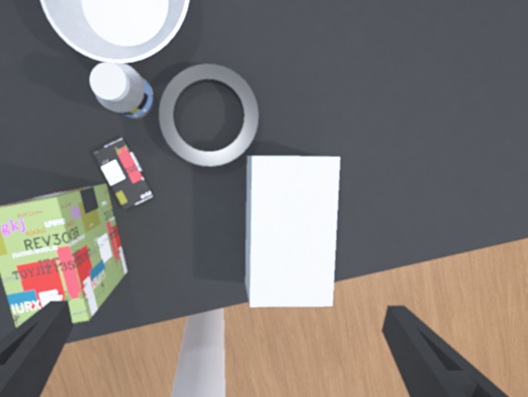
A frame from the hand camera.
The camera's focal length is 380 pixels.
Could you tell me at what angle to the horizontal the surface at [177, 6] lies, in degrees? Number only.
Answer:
60
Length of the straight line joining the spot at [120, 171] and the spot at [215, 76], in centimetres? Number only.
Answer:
14.7
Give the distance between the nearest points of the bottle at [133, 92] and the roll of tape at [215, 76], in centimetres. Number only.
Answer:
1.0
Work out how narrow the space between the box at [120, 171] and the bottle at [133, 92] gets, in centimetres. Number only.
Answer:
2.3
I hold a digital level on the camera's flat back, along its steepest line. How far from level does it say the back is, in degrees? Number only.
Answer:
9
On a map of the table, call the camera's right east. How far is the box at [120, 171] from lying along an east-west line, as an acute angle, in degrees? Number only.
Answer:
65
